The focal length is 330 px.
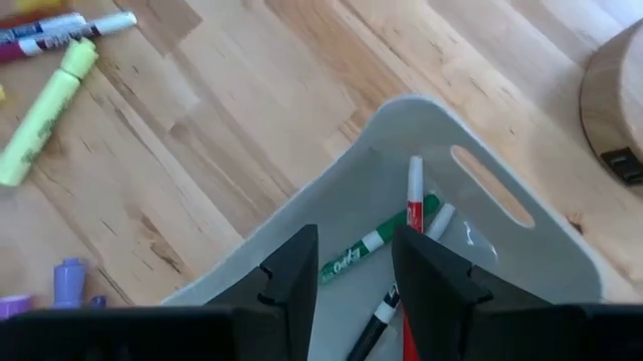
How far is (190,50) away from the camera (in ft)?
0.831

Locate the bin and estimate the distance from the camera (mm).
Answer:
(483, 250), 220 mm

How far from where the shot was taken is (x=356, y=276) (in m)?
0.224

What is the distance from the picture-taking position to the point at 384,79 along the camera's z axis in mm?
243

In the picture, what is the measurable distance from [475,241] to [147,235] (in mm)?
236

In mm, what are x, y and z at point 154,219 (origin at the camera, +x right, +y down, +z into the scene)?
(-129, 28, 240)

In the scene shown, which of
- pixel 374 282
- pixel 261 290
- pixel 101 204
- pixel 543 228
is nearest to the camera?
pixel 261 290

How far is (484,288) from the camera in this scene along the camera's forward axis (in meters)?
0.063

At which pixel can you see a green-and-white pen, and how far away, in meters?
(378,243), 0.223 meters

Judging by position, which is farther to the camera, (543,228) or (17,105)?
(17,105)

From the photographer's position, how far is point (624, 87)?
200 mm

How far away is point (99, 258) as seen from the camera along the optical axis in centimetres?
23.9

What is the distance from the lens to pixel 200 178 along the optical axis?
9.52 inches

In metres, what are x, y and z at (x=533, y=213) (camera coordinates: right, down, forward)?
(0.099, 0.015, 0.155)

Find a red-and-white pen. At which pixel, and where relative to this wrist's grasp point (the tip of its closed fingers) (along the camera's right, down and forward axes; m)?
(415, 196), offset (0.046, -0.009, 0.103)

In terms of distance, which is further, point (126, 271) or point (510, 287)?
point (126, 271)

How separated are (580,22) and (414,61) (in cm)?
12.6

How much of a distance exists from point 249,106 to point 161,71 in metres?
0.078

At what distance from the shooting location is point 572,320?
37 millimetres

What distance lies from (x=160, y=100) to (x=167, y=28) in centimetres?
6.0
